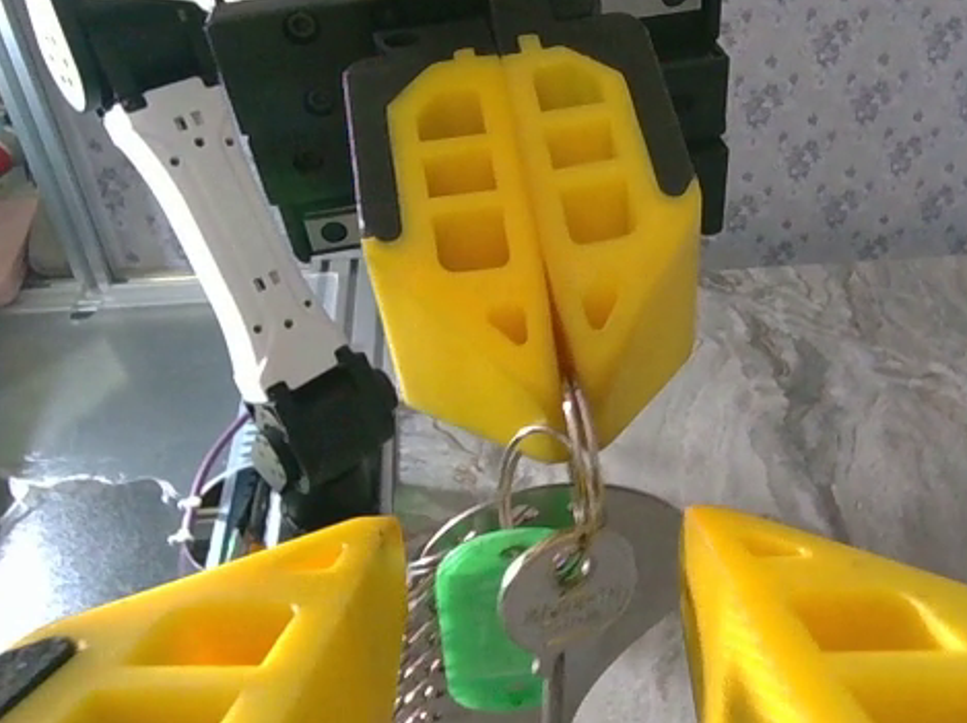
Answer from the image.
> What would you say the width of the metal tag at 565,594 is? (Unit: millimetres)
Something like 19 millimetres.
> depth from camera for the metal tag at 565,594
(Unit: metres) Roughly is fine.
Roughly 0.10 metres.
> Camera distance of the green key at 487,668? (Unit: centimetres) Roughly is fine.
It's about 11 centimetres away.
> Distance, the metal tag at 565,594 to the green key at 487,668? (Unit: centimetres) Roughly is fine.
About 2 centimetres apart.
